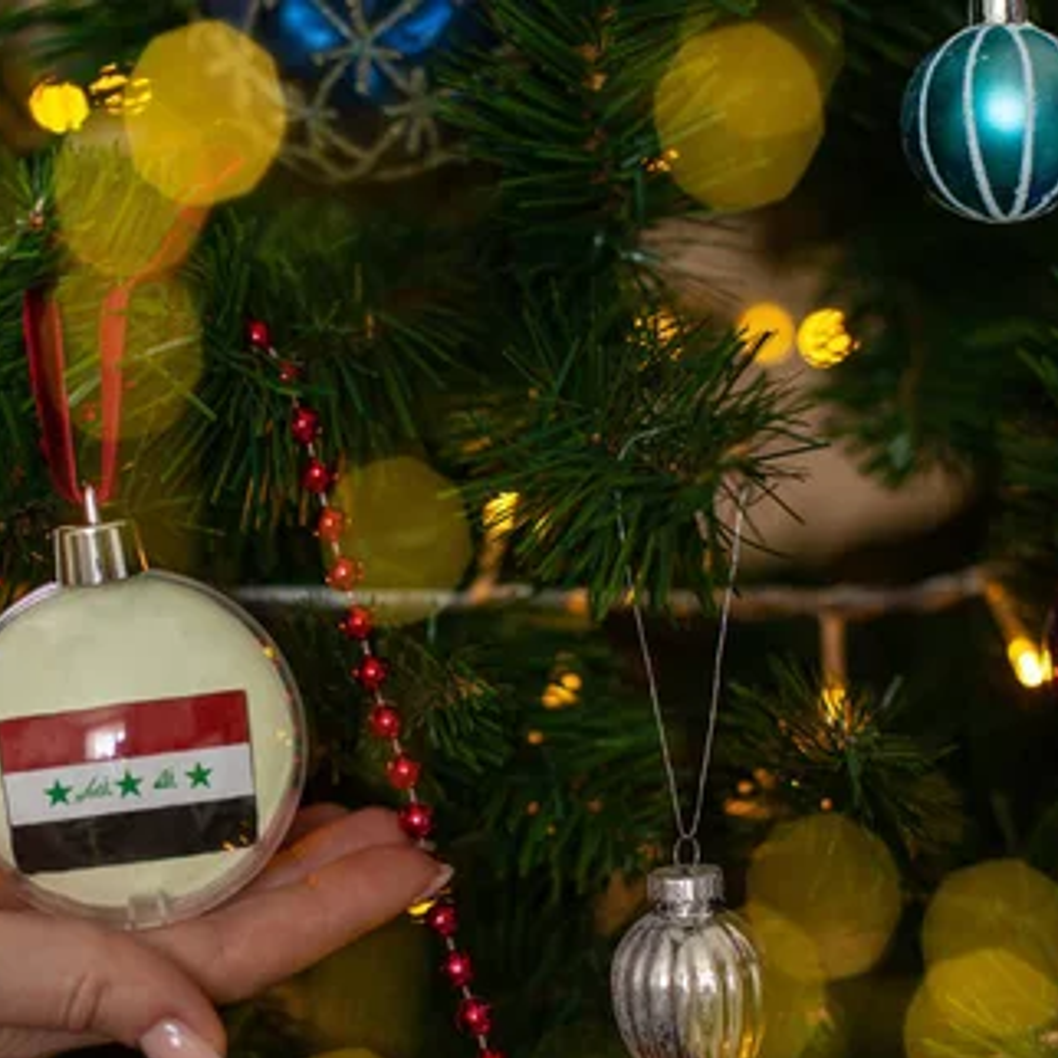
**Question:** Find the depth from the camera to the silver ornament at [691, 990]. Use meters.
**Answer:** Around 0.605 meters.

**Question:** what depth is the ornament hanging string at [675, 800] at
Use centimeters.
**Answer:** The camera is 62.6 centimeters from the ornament hanging string at [675, 800].

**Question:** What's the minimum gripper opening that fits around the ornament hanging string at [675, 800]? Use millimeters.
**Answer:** Around 17 millimeters across.

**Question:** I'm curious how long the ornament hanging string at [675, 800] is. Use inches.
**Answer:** 3.5 inches, roughly.

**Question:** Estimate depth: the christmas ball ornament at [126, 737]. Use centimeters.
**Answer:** Depth: 60.6 centimeters.

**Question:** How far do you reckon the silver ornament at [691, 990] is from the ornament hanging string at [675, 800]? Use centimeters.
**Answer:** 4.5 centimeters

